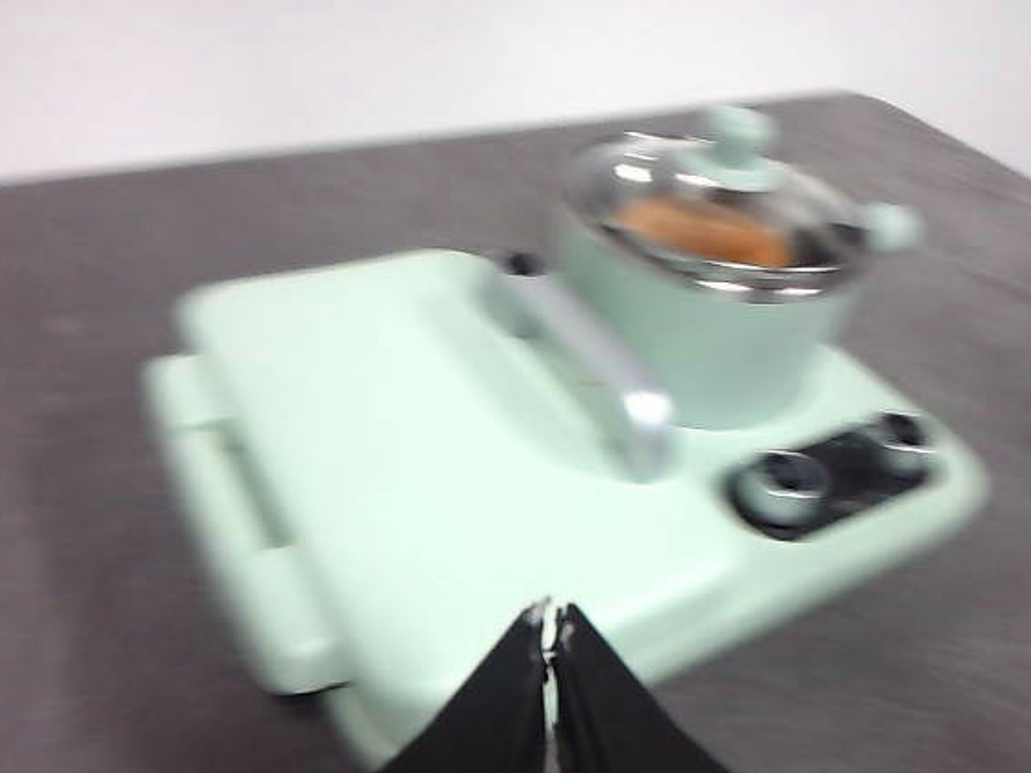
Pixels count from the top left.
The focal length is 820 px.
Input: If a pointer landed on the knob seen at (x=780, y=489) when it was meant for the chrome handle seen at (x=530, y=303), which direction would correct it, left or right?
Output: left
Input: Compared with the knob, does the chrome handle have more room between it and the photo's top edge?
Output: no
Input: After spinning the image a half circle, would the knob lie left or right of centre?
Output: left
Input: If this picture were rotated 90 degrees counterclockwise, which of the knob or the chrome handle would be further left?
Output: the chrome handle
